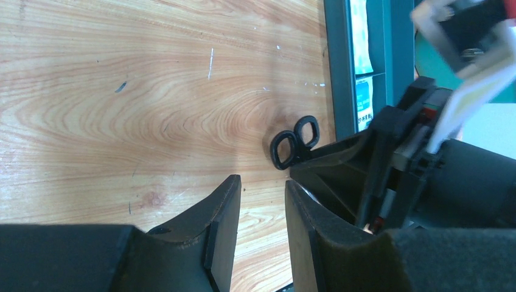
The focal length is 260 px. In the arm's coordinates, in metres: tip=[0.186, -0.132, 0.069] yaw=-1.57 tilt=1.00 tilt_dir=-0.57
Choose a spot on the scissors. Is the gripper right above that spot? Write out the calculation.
Scissors: at (300, 155)
Going straight down, the gripper lands at: (206, 166)
Error right in the picture ≈ 0.086 m
Error up in the picture ≈ 0.005 m
Picture right, in the arm's axes = (cos(yaw), sin(yaw)) = (cos(-1.57), sin(-1.57)) = (0.001, -1.000)
Picture up, in the arm's axes = (-sin(yaw), cos(yaw)) = (1.000, 0.001)
Move = error right · picture right + error up · picture up = 0.086 · (0.001, -1.000) + 0.005 · (1.000, 0.001) = (0.005, -0.086) m
New position = tip + move = (0.186, -0.132) + (0.005, -0.086) = (0.191, -0.218) m
Distance to move = √(0.005² + (-0.086)²) = 0.086 m
Lined up (within 0.02 m)? 0.086 ≥ 0.02, so no
